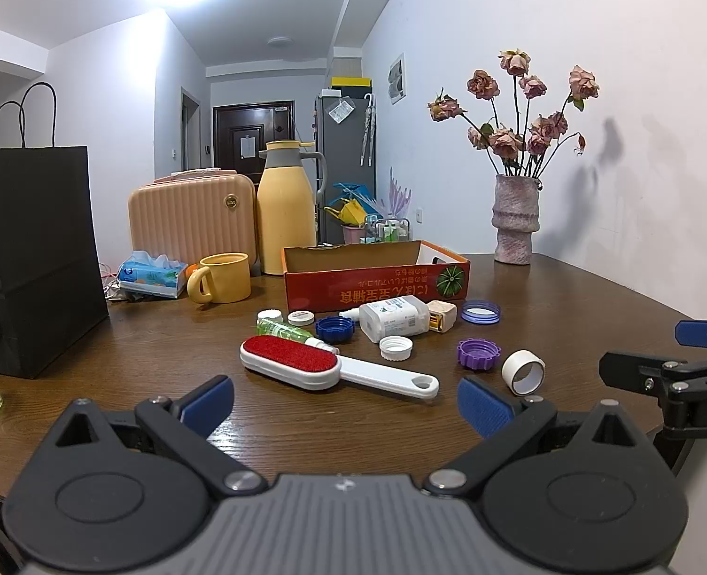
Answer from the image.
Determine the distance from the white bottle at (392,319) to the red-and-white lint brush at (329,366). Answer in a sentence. A string stretched from the white bottle at (392,319) to the red-and-white lint brush at (329,366) would measure 13.3 cm.
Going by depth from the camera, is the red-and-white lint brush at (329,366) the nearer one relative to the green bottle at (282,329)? Yes.
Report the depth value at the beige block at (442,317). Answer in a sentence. Seen from the camera, the beige block at (442,317) lies at a depth of 49.3 cm.
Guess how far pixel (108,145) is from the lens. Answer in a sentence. The camera sees pixel (108,145) at a depth of 234.9 cm.
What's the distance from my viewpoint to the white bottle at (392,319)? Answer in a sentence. The estimated depth of the white bottle at (392,319) from the camera is 46.6 cm.
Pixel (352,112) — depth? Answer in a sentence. In camera coordinates, pixel (352,112) has a depth of 312.5 cm.
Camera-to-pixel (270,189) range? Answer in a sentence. Relative to the camera, pixel (270,189) sits at a depth of 76.7 cm.
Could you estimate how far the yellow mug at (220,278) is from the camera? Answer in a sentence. In this image, the depth of the yellow mug at (220,278) is roughly 61.8 cm.
